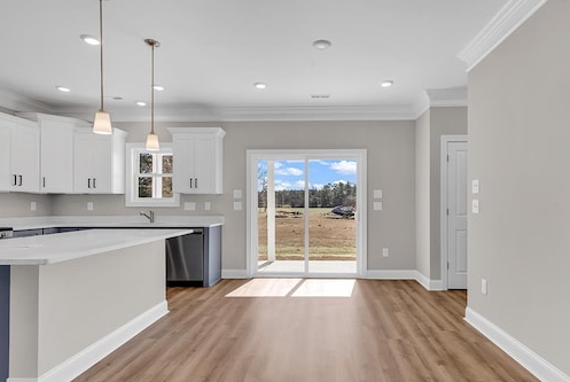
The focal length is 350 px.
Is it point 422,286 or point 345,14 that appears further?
point 422,286

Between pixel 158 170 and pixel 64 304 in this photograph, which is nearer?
pixel 64 304

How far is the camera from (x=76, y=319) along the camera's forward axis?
7.93ft

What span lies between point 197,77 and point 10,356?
3137mm

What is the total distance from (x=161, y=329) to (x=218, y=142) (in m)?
2.87

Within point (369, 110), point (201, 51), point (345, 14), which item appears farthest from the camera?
point (369, 110)

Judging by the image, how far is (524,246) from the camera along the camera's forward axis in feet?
7.75

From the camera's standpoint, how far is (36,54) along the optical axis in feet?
12.0

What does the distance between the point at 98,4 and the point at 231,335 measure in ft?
9.18

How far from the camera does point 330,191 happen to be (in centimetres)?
540

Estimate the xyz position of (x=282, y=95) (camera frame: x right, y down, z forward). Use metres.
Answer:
(-0.02, -1.28, 4.78)

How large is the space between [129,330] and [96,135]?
11.0 ft

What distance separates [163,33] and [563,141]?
311 centimetres

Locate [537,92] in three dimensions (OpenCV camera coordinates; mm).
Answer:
(1691, -659, 2251)

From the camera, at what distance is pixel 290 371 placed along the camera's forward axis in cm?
236

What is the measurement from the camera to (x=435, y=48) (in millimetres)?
3260

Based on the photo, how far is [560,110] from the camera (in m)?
2.03

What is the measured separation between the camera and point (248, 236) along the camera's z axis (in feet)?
17.7

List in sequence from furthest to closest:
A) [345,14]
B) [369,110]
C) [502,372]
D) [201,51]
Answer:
[369,110], [201,51], [345,14], [502,372]

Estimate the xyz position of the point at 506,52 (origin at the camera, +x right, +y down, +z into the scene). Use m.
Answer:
(1.75, -1.09, 2.68)

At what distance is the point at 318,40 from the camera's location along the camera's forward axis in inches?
124

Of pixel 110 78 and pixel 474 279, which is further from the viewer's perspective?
pixel 110 78

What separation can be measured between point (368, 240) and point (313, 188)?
3.78 ft
